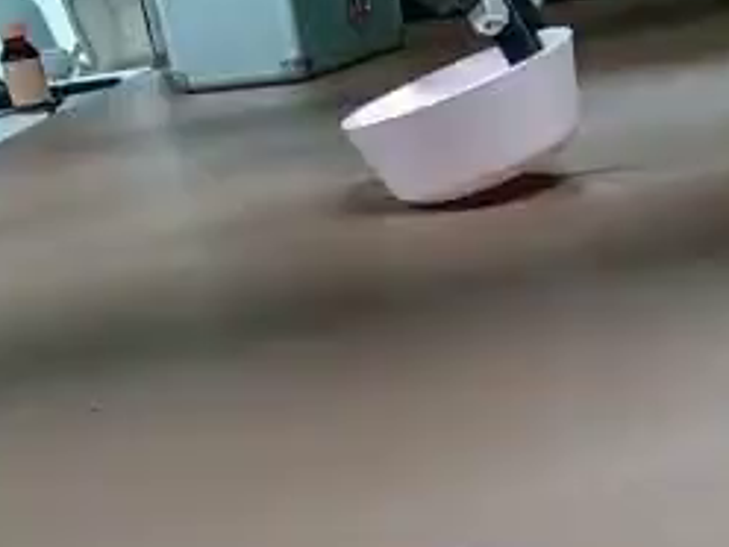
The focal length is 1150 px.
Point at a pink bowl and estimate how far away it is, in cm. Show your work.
Location: (457, 133)
Opposite edges: (371, 169), (574, 82)
Size in pixels = sqrt((574 - 371)^2 + (169 - 82)^2) = 221 px
Real size ≈ 10.4 cm
Depth = focal length * real size / size in pixels = 1150 * 10.4 / 221 = 54.1 cm
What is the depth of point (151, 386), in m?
0.368
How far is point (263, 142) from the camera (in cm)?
80.3
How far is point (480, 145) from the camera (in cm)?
51.8
